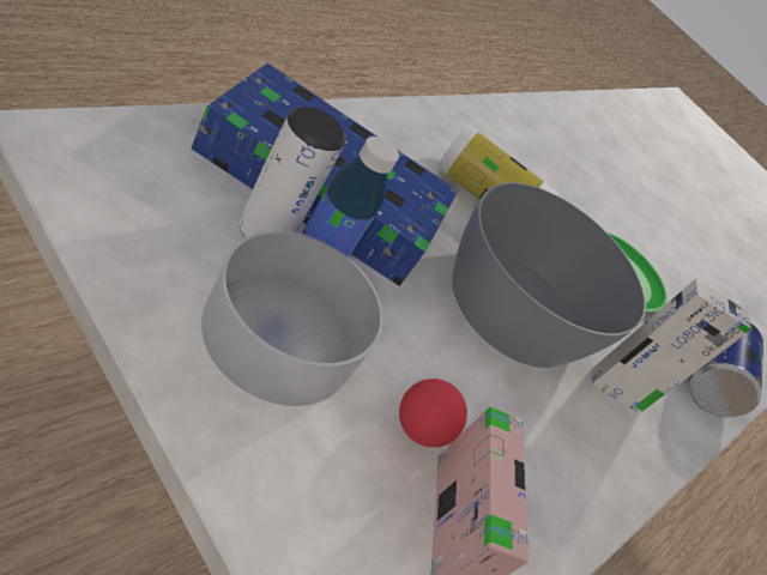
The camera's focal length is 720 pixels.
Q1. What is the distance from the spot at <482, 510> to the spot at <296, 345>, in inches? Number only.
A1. 8.2

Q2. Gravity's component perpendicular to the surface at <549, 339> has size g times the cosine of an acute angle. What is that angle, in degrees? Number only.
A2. 80

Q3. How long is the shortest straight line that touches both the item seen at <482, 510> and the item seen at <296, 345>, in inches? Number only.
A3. 3.9

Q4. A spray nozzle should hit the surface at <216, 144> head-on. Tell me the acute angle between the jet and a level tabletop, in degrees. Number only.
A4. 0

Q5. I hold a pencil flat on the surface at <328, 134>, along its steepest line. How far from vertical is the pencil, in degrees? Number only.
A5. 90

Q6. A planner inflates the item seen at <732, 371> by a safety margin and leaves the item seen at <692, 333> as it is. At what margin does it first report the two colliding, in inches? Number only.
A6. 2.7

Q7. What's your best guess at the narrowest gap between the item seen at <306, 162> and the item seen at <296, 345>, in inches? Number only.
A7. 1.1

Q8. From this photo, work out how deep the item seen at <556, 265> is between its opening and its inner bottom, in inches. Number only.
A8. 3.4

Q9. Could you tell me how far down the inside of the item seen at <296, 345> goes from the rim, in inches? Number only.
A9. 2.2

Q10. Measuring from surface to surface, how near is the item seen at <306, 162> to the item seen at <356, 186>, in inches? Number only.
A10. 0.2

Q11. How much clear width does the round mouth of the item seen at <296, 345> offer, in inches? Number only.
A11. 5.2

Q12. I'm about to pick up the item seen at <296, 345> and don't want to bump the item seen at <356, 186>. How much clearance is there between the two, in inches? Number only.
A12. 0.4

